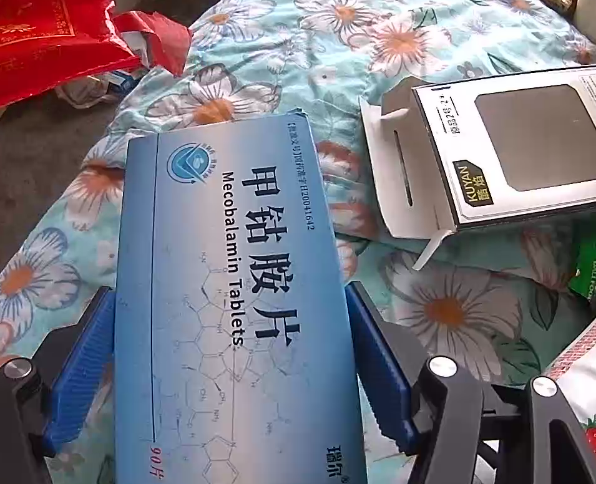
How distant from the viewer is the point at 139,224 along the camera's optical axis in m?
0.116

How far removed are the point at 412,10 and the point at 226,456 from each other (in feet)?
0.907

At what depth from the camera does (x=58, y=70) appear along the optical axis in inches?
3.20

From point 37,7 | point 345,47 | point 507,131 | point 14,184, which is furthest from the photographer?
point 14,184

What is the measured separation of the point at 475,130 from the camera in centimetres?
15.8

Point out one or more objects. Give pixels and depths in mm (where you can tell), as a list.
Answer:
- floral quilt [387, 34]: 218 mm
- opened cable box [543, 153]
- blue tablet box [231, 314]: 107 mm
- red plastic bag [13, 3]: 81 mm

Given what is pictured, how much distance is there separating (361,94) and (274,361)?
0.154 metres

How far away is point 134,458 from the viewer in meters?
0.088

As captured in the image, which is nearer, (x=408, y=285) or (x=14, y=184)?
(x=408, y=285)

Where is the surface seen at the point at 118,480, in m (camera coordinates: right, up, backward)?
(-0.046, -0.070, -0.085)

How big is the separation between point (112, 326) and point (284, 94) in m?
0.154

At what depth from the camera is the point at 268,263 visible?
4.45 inches

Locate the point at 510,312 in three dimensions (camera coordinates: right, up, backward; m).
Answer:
(0.100, -0.035, -0.158)

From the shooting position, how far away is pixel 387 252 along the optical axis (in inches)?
6.70

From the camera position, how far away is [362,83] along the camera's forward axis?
0.202 meters

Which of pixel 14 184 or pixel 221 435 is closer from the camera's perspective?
pixel 221 435

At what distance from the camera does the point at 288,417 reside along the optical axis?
9.5 cm

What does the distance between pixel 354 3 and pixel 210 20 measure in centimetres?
10.6
